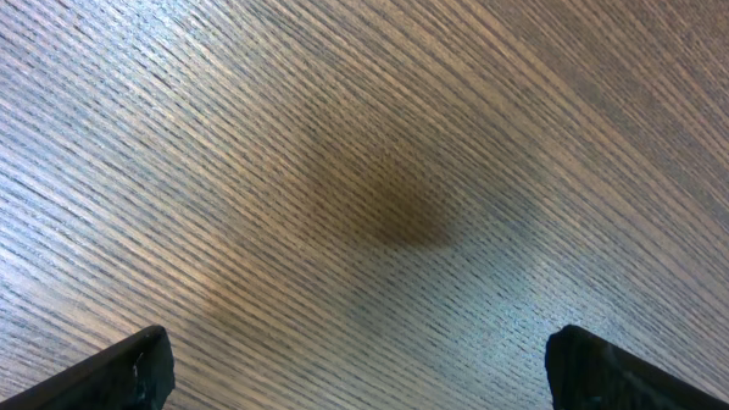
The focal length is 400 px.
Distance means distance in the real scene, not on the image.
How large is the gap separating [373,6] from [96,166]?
8.1cm

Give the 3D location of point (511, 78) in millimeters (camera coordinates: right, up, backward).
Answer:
(41, 36, -111)

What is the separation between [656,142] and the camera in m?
0.123

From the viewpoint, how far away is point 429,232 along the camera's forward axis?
0.389ft

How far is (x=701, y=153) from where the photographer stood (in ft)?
0.416

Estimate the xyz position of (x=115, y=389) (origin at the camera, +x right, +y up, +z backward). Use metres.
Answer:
(-0.047, -0.035, -0.074)

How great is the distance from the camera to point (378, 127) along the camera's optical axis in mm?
109

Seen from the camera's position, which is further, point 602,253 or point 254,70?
point 602,253

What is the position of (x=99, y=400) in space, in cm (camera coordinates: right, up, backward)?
(-4.7, -3.5, -7.0)

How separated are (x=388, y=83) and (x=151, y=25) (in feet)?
0.194

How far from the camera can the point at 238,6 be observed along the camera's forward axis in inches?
3.78

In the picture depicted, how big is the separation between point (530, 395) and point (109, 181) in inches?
5.97

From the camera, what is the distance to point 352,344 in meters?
0.124

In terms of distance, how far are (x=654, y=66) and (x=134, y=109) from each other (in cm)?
14.6

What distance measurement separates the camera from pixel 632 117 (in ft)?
0.392

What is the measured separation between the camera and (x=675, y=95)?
120 mm

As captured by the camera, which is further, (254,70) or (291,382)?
(291,382)

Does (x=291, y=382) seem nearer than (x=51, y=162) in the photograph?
No

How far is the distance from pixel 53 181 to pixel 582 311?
16.3cm

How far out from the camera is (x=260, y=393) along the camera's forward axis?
0.405ft
